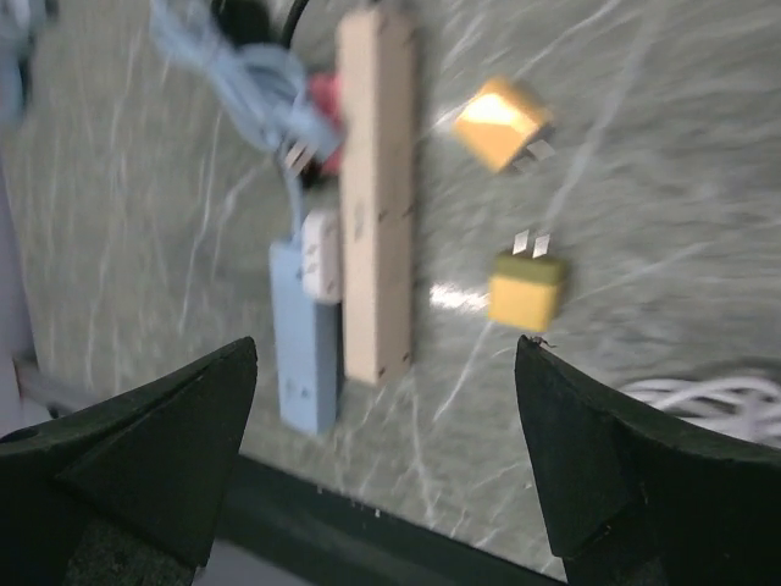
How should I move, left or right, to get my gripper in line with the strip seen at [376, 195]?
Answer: left
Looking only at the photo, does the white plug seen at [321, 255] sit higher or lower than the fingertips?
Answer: higher
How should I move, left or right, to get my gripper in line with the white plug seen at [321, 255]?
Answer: left
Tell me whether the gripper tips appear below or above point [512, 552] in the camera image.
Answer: above
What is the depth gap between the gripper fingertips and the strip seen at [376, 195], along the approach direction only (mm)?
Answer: 165
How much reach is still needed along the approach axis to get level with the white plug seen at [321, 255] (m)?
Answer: 0.14
